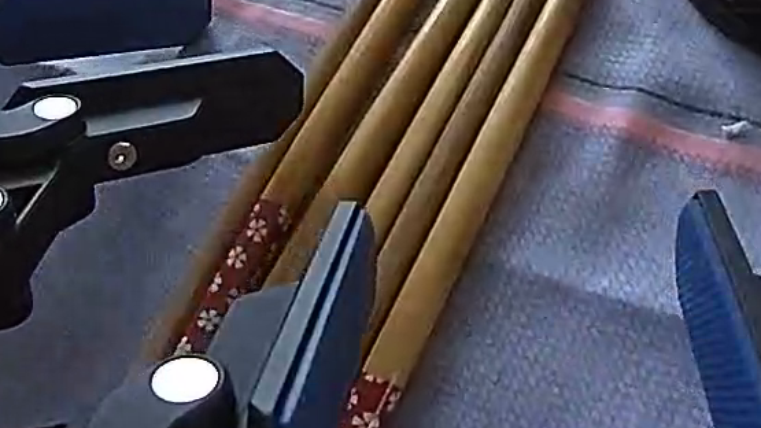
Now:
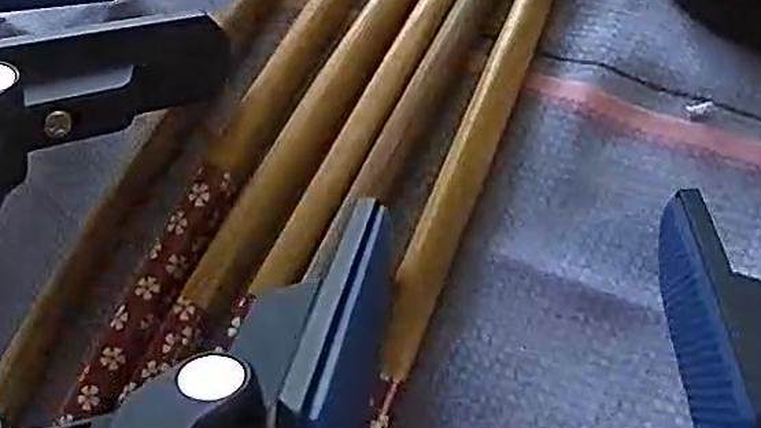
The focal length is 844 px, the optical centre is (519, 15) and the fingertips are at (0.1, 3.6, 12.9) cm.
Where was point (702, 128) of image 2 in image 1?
[738, 146]
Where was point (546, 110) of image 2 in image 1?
[587, 136]
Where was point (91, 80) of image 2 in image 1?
[151, 113]
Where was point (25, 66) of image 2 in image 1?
[87, 99]
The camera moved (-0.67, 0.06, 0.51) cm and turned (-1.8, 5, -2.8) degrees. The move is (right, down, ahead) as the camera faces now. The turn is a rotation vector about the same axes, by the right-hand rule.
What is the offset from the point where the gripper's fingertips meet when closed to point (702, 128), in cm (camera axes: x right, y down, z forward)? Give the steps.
Match in image 1: (738, 146)
Lens distortion: small
With the camera's turn undone = (738, 146) rotated by (1.8, -5, 2.8) degrees = (654, 125)
Disparity in x = 654 − 702 = -48 px
Pixels from centre = 654 − 519 = 135 px
Depth = (focal length × move right − pixels from centre × move ahead) ÷ disparity = (844 × (-0.67) − 135 × 0.51) ÷ (-48) = (-565.48 − 68.85) ÷ (-48) = -634.33 ÷ (-48) = 13.2 cm
Right of the camera = (x − centre x) × depth ÷ focal length = (702 − 519) × 13.2 ÷ 844 = 2.9 cm
Down from the camera = (y − centre y) × depth ÷ focal length = (128 − 15) × 13.2 ÷ 844 = 1.8 cm
Offset = (right, down, depth) − fingertips = (2.9, 1.8, 13.2) − (0.1, 3.6, 12.9) = (2.8, -1.8, 0.3) cm
Between the fingers? maybe
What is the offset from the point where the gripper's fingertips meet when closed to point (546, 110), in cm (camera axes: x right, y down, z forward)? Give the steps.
Match in image 1: (587, 136)
Lens distortion: small
With the camera's turn undone = (587, 136) rotated by (1.8, -5, 2.8) degrees = (508, 110)
Disparity in x = 508 − 546 = -38 px
Pixels from centre = 508 − 519 = -11 px
Depth = (focal length × move right − pixels from centre × move ahead) ÷ disparity = (844 × (-0.67) − (-11) × 0.51) ÷ (-38) = (-565.48 − (-5.61)) ÷ (-38) = -559.87 ÷ (-38) = 14.7 cm
Right of the camera = (x − centre x) × depth ÷ focal length = (546 − 519) × 14.7 ÷ 844 = 0.5 cm
Down from the camera = (y − centre y) × depth ÷ focal length = (110 − 15) × 14.7 ÷ 844 = 1.7 cm
Offset = (right, down, depth) − fingertips = (0.5, 1.7, 14.7) − (0.1, 3.6, 12.9) = (0.4, -1.9, 1.8) cm
Between the fingers? no
